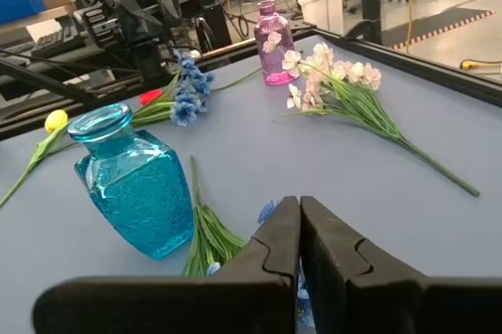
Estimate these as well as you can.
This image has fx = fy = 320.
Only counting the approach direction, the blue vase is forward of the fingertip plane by 12.8cm.
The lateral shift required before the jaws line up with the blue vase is 11.5cm to the left.
